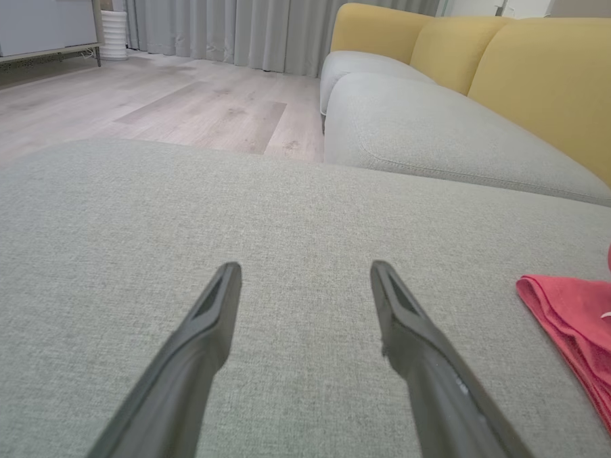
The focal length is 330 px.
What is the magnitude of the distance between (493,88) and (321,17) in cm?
253.7

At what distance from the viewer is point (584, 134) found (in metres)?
0.828

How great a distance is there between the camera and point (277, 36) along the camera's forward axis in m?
3.364

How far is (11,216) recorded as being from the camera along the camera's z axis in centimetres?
25.4

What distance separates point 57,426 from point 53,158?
0.330 metres

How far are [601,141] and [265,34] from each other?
3.307m

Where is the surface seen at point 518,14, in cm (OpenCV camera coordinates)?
(114.9, -116.0, 178.8)

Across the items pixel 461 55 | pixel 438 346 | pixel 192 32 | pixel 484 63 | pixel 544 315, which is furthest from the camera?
pixel 192 32

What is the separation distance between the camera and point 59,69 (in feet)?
7.713

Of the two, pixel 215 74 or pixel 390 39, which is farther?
pixel 215 74

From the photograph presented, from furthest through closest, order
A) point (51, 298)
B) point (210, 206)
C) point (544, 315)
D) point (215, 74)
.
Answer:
point (215, 74) > point (210, 206) > point (544, 315) > point (51, 298)

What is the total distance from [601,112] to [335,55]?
6.311 feet

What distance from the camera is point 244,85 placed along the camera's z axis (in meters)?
2.637

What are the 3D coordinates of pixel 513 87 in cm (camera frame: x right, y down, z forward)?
(74.3, -50.7, 119.0)

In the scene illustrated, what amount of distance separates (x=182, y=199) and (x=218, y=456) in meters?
0.218

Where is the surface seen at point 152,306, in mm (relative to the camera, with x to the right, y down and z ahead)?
(-91, 46, 192)

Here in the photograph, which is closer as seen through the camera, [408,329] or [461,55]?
[408,329]

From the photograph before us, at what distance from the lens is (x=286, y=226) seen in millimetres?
276

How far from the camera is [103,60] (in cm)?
278.0

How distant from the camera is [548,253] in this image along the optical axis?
0.292 meters

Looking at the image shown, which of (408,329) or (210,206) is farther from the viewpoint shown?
(210,206)

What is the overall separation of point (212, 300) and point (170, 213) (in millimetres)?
211

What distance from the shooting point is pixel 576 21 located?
1.001 meters
